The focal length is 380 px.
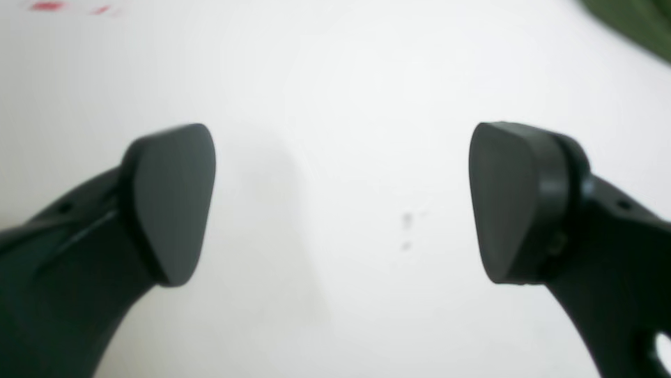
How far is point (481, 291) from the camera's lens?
0.697 ft

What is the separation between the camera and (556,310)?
0.206 metres

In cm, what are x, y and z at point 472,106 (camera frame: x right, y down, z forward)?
(9.6, -5.8, 25.8)

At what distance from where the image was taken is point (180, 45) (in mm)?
292

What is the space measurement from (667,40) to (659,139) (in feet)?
0.274

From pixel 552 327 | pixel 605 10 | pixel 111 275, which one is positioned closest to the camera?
pixel 111 275

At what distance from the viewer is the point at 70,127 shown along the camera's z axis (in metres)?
0.267

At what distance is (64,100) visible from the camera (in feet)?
0.906

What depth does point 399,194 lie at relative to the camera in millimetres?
237

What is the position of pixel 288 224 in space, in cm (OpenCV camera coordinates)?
(-2.8, 2.1, 23.4)

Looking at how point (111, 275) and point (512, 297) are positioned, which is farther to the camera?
point (512, 297)

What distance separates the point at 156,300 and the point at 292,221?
8.7 centimetres

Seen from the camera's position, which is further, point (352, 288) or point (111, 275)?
point (352, 288)

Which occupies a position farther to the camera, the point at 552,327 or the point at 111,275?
the point at 552,327

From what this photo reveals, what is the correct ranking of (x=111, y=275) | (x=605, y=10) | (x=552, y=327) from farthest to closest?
(x=605, y=10)
(x=552, y=327)
(x=111, y=275)

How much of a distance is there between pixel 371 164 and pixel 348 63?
0.084 meters

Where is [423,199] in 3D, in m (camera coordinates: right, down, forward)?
(0.055, 0.006, 0.235)

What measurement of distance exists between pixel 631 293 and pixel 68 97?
1.098ft

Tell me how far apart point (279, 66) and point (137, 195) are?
0.742 feet

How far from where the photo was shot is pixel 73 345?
6.6 centimetres

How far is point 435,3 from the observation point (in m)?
0.294

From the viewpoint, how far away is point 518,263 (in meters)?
0.077

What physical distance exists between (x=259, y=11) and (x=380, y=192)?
7.16 inches
